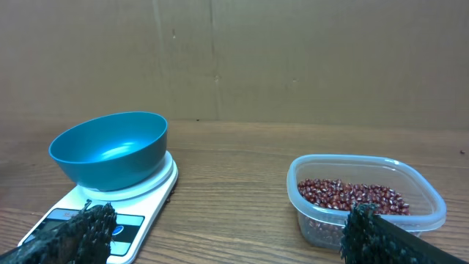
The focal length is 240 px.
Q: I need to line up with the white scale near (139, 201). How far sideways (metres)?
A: Around 0.136 metres left.
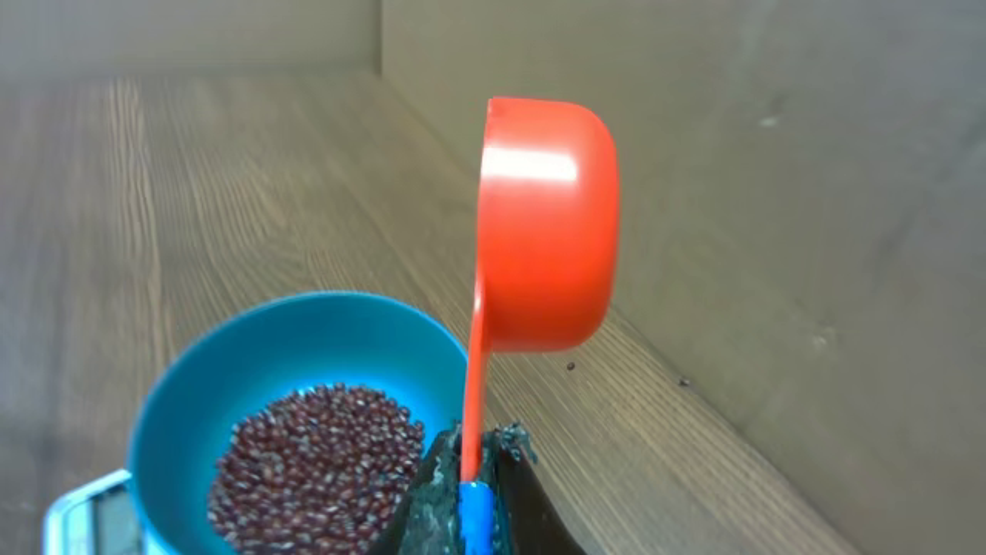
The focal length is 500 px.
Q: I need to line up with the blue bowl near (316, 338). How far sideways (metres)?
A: Around 0.113 metres left.
